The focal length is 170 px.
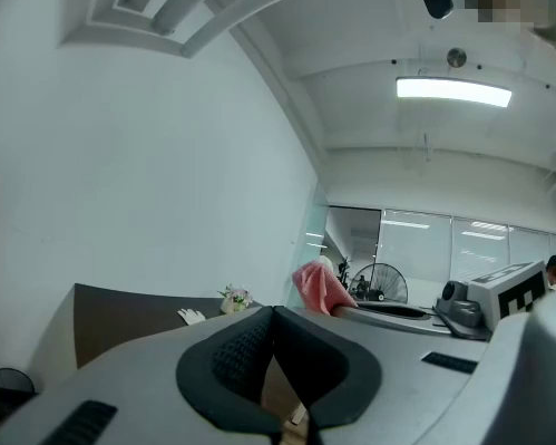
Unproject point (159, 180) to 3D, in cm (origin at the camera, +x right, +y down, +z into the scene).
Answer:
(-60.4, -22.0, 74.4)

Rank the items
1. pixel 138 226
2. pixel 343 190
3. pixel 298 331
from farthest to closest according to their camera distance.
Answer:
pixel 343 190 > pixel 138 226 > pixel 298 331

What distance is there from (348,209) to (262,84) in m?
2.43

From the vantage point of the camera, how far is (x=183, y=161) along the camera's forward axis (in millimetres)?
841

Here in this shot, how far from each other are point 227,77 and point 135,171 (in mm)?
955

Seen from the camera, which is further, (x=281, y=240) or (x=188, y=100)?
(x=281, y=240)

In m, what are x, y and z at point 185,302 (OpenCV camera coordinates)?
(-0.508, 0.443, 0.802)

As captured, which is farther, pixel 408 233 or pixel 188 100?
pixel 408 233

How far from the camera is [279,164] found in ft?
5.55

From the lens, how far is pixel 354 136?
9.618 ft

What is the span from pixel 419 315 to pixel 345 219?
11.326 ft

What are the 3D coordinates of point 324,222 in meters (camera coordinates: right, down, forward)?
(0.838, -0.001, 2.959)

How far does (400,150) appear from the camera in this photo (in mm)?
2751

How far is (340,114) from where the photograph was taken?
2.57 meters

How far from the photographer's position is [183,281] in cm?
88.8

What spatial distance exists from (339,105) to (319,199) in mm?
1625

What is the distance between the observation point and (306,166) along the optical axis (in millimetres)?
2319

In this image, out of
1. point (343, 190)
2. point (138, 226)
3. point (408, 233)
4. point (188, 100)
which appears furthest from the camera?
point (343, 190)

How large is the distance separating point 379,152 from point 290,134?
2.19m

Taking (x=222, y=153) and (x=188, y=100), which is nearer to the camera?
(x=188, y=100)

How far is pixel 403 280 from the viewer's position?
171.9 cm

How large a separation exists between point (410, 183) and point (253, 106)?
2866 millimetres

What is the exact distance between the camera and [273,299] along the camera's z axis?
1781 mm
